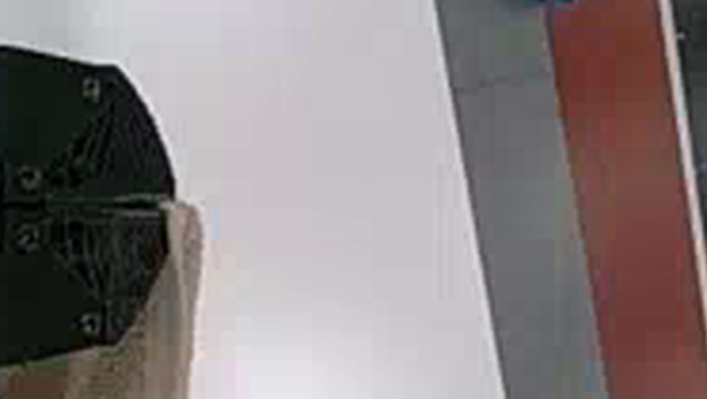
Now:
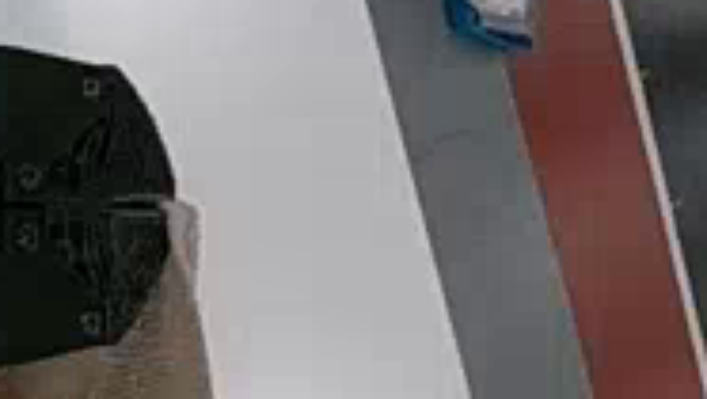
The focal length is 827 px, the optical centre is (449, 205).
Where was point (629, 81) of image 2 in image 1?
[665, 43]
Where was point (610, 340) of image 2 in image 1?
[622, 298]
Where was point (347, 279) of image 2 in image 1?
[390, 226]
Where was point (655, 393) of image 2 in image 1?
[662, 353]
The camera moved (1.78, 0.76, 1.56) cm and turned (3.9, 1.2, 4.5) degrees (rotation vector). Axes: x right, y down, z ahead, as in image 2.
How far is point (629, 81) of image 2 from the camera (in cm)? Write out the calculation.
Match in image 1: (665, 43)
Lens distortion: small
Without the rotation = (665, 43) rotated by (-3.9, -1.2, -4.5) degrees = (633, 86)
Disparity in y = 86 − 81 = 5 px, too small to triangulate
Depth ≈ 304.3 cm
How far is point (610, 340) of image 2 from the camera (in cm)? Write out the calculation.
Match in image 1: (622, 298)
Lens distortion: small
Without the rotation = (622, 298) rotated by (-3.9, -1.2, -4.5) degrees = (615, 342)
Disparity in x = 615 − 610 = 5 px, too small to triangulate
Depth ≈ 258.5 cm
